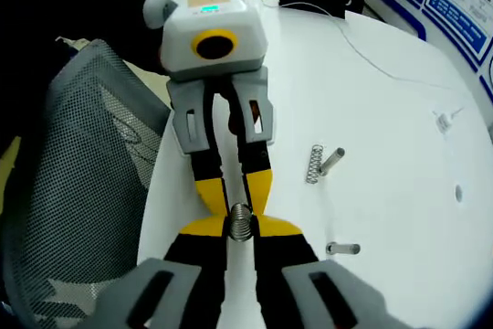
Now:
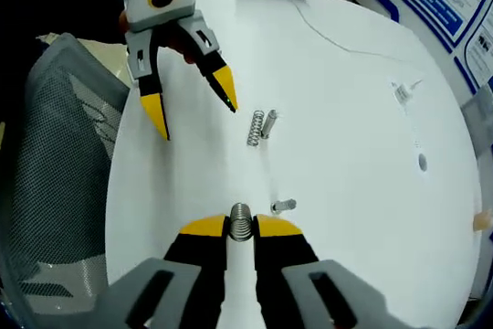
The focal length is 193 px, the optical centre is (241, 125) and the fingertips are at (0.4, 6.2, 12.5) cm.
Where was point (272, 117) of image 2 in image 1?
[338, 155]
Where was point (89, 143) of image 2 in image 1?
[122, 167]
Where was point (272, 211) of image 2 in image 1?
[327, 250]
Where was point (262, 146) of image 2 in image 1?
[320, 184]
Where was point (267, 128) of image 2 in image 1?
[328, 165]
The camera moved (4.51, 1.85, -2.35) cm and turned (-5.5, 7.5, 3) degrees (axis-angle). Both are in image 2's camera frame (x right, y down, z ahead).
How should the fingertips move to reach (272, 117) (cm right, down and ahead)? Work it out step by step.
In image 1: (338, 155)
Lens distortion: too large to triangulate
Depth ≈ 22.6 cm
Right of the camera = (x - centre x) · depth / focal length = (272 - 241) · 22.6 / 193 = 3.6 cm
Down from the camera = (y - centre y) · depth / focal length = (117 - 125) · 22.6 / 193 = -0.9 cm
From the fingertips = (right, down, depth) - fingertips = (3.6, -0.9, 22.6) - (0.4, 6.2, 12.5) = (3.2, -7.1, 10.1) cm
If I closed now, would that point be between the fingertips? no
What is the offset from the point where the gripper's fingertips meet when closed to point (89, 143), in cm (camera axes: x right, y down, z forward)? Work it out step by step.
In image 1: (122, 167)
Lens distortion: too large to triangulate
Depth ≈ 22.9 cm
Right of the camera ≈ -23.4 cm
Down from the camera ≈ 2.8 cm
From the fingertips = (right, down, depth) - fingertips = (-23.4, 2.8, 22.9) - (0.4, 6.2, 12.5) = (-23.8, -3.4, 10.4) cm
If I closed now, would that point be between the fingertips? no
